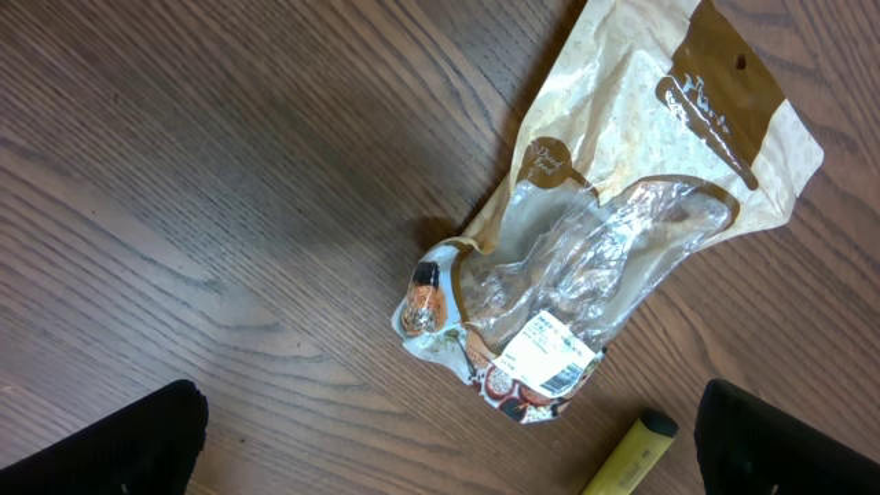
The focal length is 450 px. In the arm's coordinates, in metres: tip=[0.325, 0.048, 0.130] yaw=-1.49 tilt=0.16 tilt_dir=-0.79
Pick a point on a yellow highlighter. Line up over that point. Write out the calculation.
Yellow highlighter: pixel (646, 442)
Spot straight below the gripper: (406, 220)
Gap right in the image ≈ 0.148 m
Gap up in the image ≈ -0.146 m
Image right, in the arm's axes = (cos(yaw), sin(yaw)) = (cos(-1.49), sin(-1.49)) = (0.081, -0.997)
Image up, in the arm's axes = (-sin(yaw), cos(yaw)) = (0.997, 0.081)
Move = gap right × image right + gap up × image up = 0.148 × (0.081, -0.997) + (-0.146) × (0.997, 0.081) = (-0.134, -0.159) m
Target = tip + move = (0.325, 0.048) + (-0.134, -0.159) = (0.191, -0.111) m
Distance to move = √((-0.134)² + (-0.159)²) = 0.208 m
Already lined up (within 0.02 m)? 0.208 ≥ 0.02, so no
